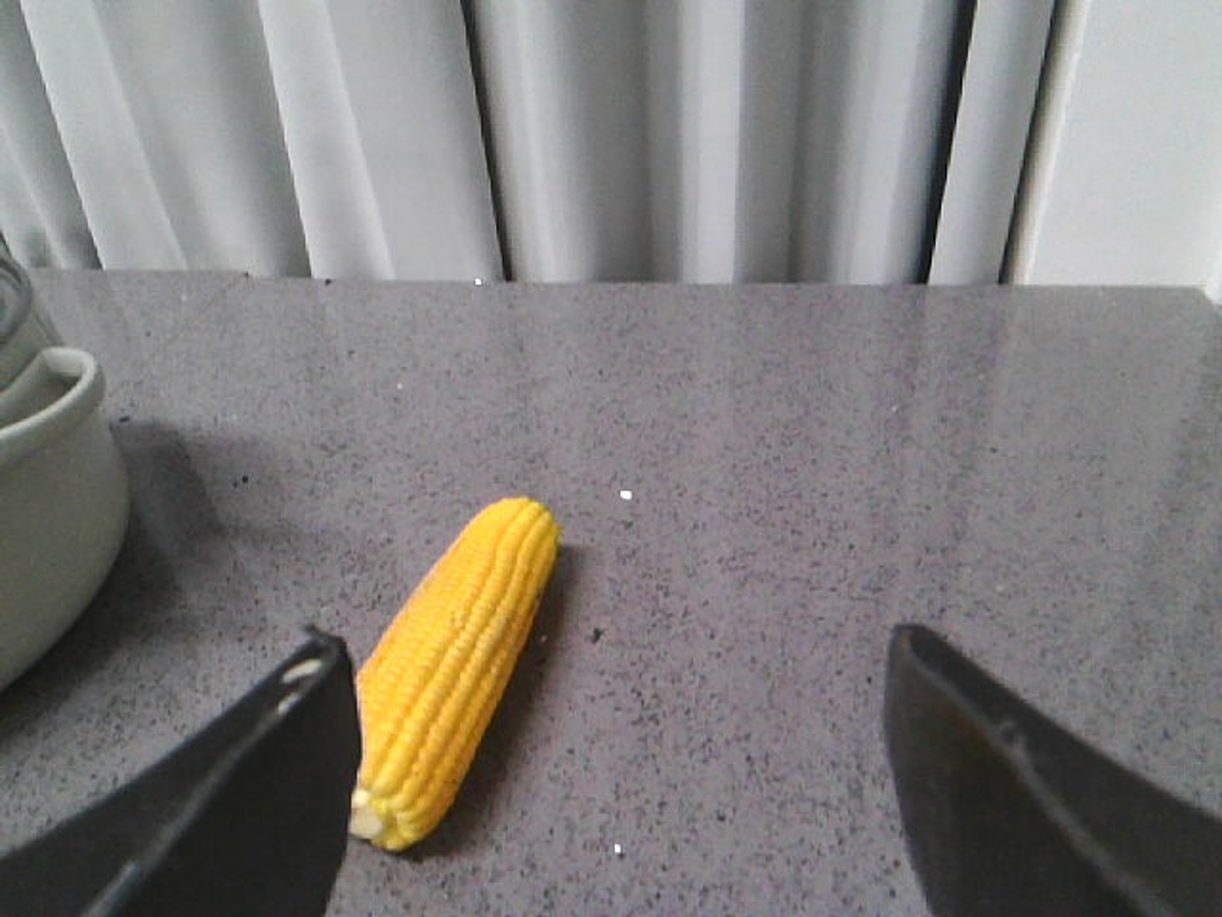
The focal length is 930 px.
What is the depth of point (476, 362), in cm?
59.6
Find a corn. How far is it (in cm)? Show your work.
Location: (434, 677)
Opposite edges: (381, 638), (500, 693)
Span in pixels = sqrt((500 - 381)^2 + (693 - 638)^2) = 131 px
True span ≈ 4.8 cm
Distance = focal length * true span / span in pixels = 930 * 4.8 / 131 = 34.1 cm
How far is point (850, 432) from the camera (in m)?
0.51
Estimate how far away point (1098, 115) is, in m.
0.58
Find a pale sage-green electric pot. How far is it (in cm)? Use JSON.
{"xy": [62, 467], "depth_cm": 38.0}
